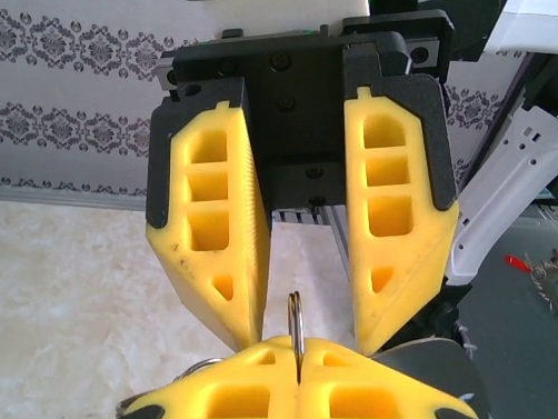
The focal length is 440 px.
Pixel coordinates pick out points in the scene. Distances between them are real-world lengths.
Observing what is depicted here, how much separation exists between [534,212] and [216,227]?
3.223 feet

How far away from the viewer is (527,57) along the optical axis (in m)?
0.685

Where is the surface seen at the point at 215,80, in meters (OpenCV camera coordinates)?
(-0.020, -0.040, 0.134)

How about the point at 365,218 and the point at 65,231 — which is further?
the point at 65,231

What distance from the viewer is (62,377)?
459 mm

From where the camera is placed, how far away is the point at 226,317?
0.332 ft

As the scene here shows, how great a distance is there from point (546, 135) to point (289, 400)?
411 mm

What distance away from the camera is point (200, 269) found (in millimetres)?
106

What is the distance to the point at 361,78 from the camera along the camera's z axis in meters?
0.121

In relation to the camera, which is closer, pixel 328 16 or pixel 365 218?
pixel 365 218

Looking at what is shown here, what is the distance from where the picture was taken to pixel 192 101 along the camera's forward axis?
127mm

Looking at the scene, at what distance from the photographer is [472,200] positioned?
0.445m

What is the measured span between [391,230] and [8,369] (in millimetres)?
484

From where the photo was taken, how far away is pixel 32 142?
0.682 m

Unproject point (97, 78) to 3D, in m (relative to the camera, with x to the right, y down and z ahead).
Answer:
(-0.260, -0.188, 0.631)

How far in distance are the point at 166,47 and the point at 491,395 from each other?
2.077 ft

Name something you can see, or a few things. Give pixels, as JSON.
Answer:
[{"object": "pinched ring wire", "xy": [295, 313]}]

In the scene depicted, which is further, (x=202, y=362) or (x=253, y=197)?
(x=202, y=362)
